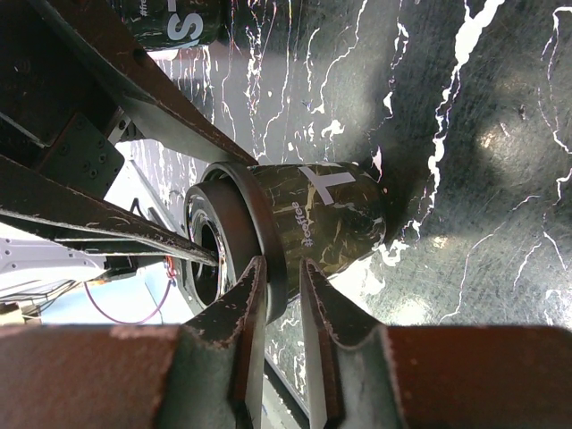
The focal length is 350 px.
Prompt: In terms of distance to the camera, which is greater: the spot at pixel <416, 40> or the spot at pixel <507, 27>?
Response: the spot at pixel <416, 40>

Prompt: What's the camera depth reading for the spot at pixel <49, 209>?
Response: 13.8 cm

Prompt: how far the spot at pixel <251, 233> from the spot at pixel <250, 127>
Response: 19.8 cm

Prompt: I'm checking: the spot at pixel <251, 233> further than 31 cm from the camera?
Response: no

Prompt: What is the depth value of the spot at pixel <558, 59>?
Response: 13.0 cm

